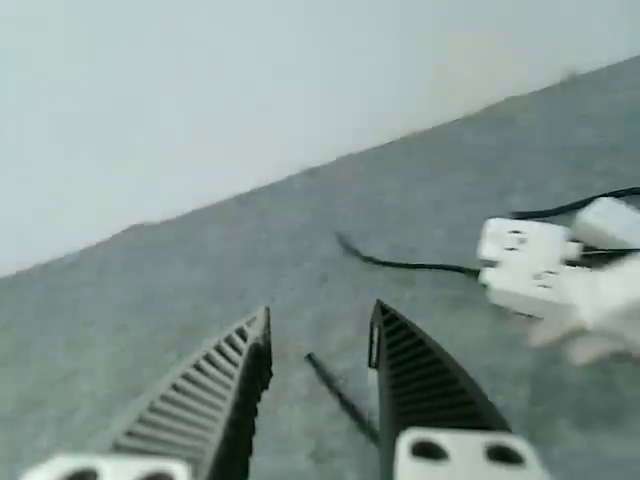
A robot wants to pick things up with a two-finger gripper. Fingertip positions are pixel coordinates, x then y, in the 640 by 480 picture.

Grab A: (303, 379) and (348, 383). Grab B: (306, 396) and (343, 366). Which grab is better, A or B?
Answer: B

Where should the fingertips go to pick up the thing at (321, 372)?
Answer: [[310, 400], [347, 371]]

